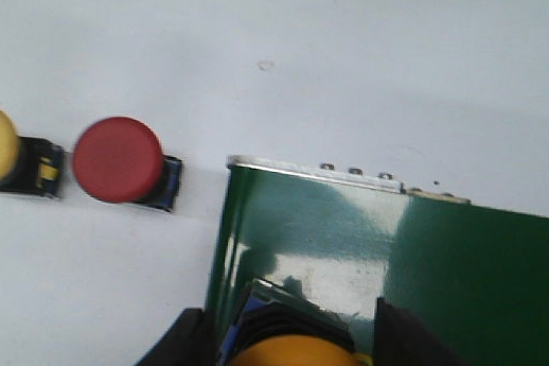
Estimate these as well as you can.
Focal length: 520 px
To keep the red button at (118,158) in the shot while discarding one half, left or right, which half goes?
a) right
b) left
a)
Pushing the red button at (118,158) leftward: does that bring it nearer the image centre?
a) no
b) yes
a)
